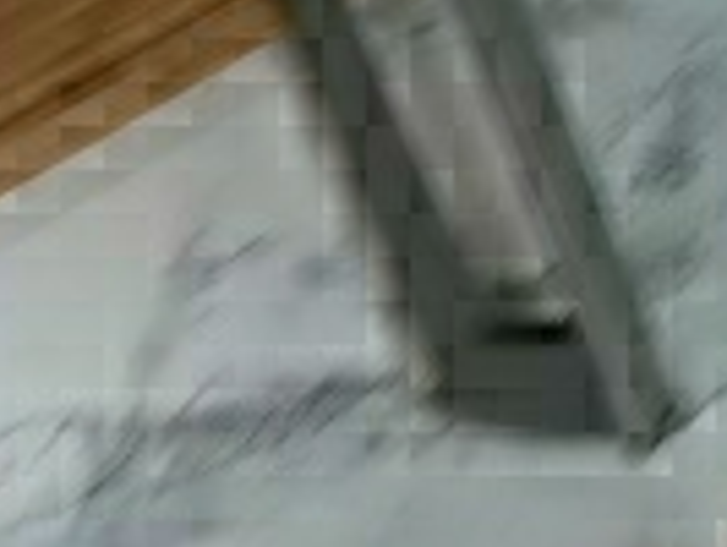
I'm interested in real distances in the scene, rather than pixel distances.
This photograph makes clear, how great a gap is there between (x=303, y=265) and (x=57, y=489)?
0.308 feet

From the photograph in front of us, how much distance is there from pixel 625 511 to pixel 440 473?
0.194ft

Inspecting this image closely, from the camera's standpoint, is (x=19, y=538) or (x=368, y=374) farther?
(x=368, y=374)

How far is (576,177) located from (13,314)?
6.01 inches

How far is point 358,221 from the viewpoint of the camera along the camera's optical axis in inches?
19.19

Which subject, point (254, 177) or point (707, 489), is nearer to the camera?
point (254, 177)

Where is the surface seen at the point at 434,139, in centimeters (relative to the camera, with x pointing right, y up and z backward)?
(2.1, 3.9, -49.8)

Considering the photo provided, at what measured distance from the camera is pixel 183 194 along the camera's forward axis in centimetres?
46.9

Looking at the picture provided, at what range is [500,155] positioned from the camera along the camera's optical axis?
0.503 meters

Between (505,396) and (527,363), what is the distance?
0.013 meters

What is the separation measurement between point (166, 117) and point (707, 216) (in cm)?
17.0

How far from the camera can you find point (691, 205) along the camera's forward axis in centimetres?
52.4

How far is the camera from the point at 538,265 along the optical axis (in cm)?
50.5

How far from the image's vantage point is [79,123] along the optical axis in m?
0.442

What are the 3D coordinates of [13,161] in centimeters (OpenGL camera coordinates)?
(-9.1, 2.9, -43.5)

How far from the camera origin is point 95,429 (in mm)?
456

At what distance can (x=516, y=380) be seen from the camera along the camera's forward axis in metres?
0.442

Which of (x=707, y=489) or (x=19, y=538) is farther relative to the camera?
(x=707, y=489)

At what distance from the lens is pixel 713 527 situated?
1.705ft

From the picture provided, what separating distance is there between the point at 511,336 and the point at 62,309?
0.120 meters

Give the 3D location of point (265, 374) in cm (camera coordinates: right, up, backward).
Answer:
(-2.8, -2.8, -47.4)
